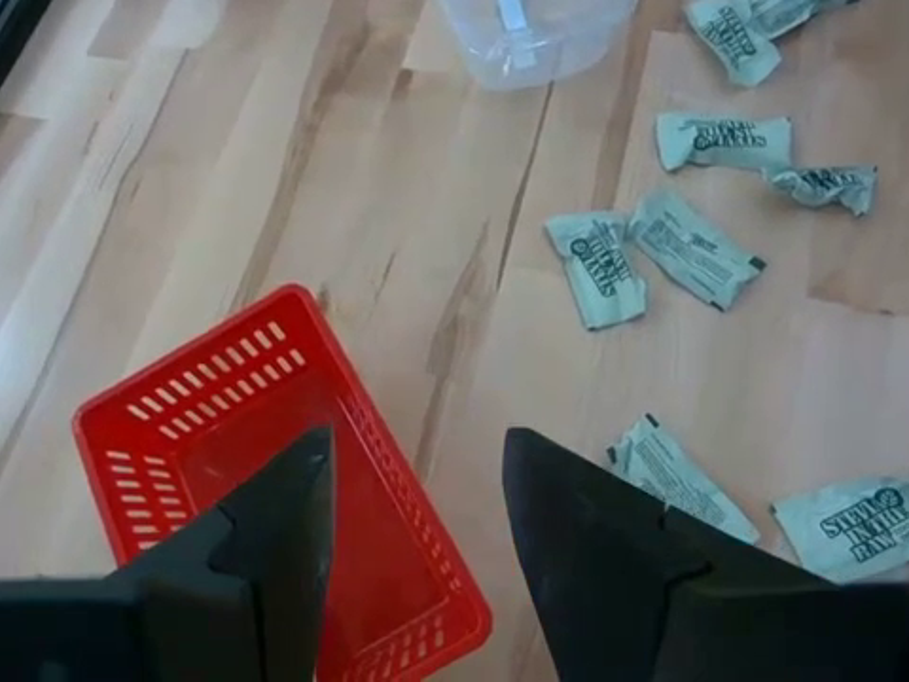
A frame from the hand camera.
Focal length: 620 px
pre-approach fingertip alignment for the crinkly green-and-white packet at pixel (707, 141) - 6.1 in right and 1.9 in up.
the red basket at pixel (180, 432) L/R of the jaws - Left.
the crinkly green-and-white packet at pixel (707, 141) z distance from camera - 11.7 in.
the red basket approach depth from the gripper tips - 6.4 in.
